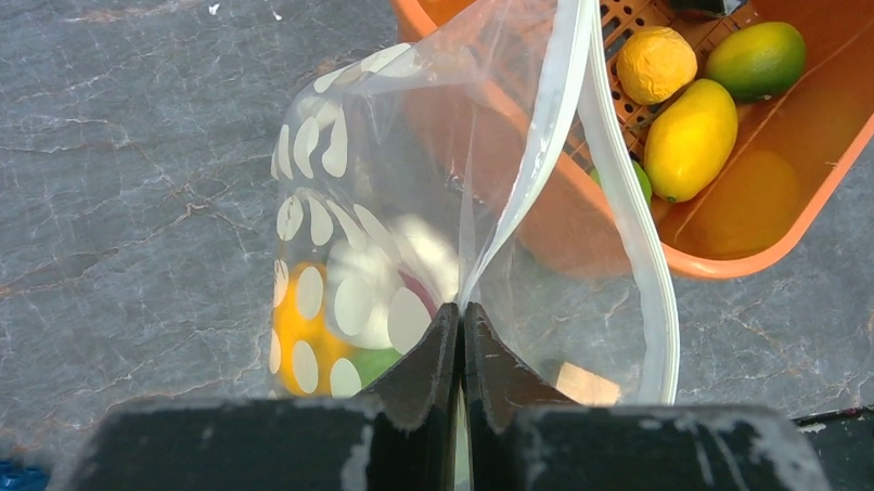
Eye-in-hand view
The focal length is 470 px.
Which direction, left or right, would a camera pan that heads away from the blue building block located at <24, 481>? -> right
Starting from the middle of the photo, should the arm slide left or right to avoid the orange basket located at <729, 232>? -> left
